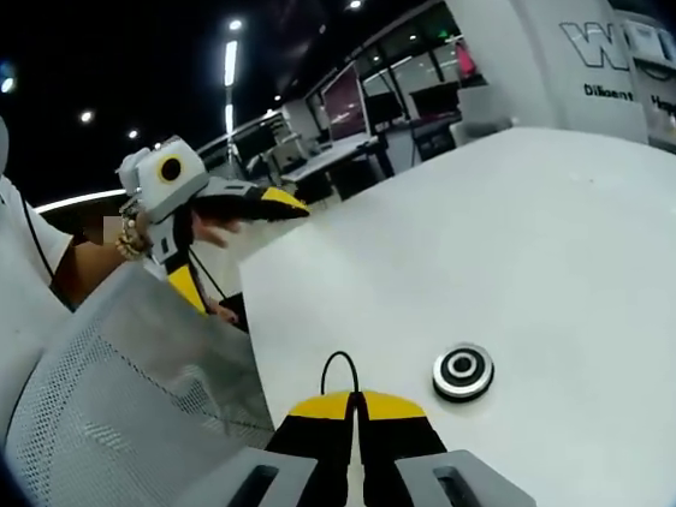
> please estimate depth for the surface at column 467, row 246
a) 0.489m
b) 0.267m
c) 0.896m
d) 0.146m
b
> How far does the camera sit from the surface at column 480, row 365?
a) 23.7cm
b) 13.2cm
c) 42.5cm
b
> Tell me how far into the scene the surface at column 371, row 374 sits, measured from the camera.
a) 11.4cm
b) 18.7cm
b
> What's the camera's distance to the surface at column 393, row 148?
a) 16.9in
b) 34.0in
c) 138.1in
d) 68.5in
d
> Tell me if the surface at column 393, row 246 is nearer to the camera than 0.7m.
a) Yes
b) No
a
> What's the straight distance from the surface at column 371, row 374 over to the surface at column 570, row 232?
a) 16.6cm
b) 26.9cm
b
